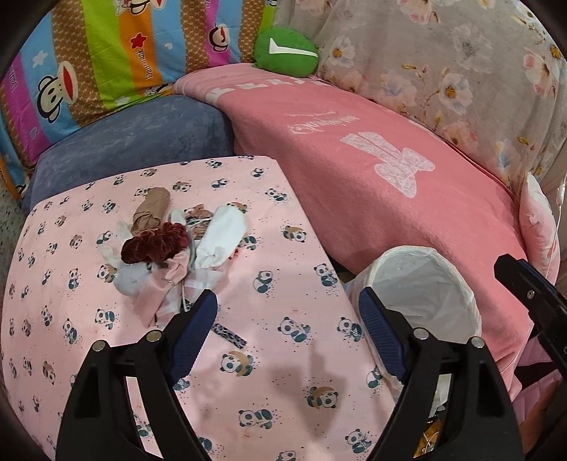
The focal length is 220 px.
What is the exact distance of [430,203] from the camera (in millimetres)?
382

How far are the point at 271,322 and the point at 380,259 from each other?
0.178 metres

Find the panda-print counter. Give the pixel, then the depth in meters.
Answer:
(284, 270), 0.284 meters

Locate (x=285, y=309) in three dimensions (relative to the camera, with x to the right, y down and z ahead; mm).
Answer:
(-4, 91, 249)

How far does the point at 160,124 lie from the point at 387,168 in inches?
25.52

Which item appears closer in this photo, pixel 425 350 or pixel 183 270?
pixel 425 350

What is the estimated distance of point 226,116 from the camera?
2.072 feet

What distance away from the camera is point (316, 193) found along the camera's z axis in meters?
0.487

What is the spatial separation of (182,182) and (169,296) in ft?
0.777

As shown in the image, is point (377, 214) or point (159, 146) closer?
point (377, 214)

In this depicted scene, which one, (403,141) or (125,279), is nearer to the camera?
(125,279)

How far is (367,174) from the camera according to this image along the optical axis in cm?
39.7

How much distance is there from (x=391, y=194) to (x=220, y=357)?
1.248 feet

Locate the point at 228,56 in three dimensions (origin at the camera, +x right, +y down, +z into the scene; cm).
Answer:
(-29.2, -85.0, 76.8)

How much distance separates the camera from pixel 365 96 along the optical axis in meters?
0.882

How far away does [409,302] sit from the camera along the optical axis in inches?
16.11

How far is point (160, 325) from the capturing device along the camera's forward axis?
20.5cm

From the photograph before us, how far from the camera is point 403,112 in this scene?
0.788 m
